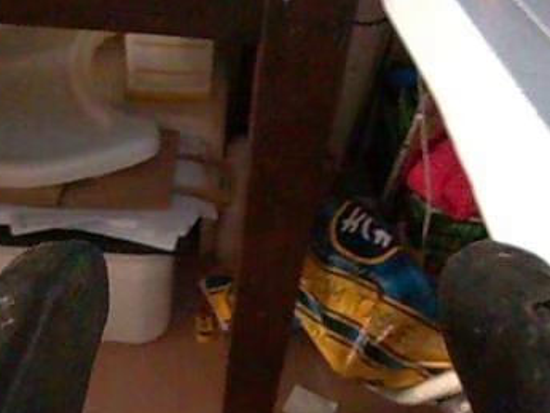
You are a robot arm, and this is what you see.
depth at the white bin at pixel (x=139, y=297) = 35.3 in
the spot at (x=249, y=343) depth (from camera) = 26.8 in
depth order the spot at (x=528, y=137) vs the spot at (x=195, y=157) - farther = the spot at (x=195, y=157)
the spot at (x=107, y=45) observed depth = 38.6 in
